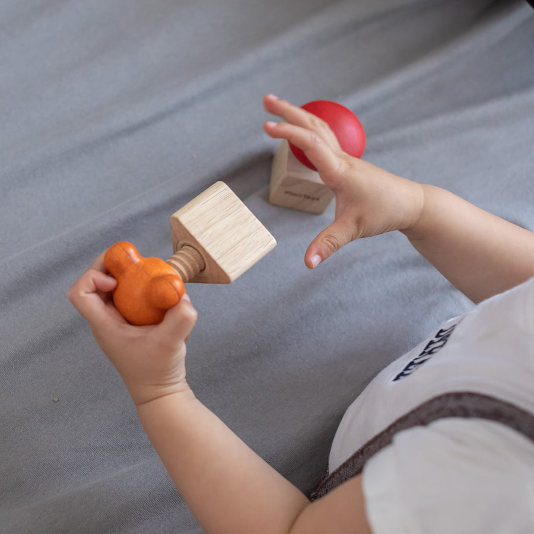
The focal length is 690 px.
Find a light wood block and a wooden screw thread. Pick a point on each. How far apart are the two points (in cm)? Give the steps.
Light wood block: pixel (217, 237), depth ≈ 38.3 cm
Wooden screw thread: pixel (187, 263), depth ≈ 38.2 cm
Difference in the image plane ≈ 2.2 cm
Depth difference = 38.3 - 38.2 = 0.1 cm
Straight-line distance = √(difference in the image plane² + depth difference²) = √(2.2² + 0.1²) = 2.2 cm
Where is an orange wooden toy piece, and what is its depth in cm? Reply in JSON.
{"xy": [142, 284], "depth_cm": 35.0}
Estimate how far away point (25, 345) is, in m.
0.444
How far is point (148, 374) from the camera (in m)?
0.374
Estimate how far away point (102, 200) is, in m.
0.499
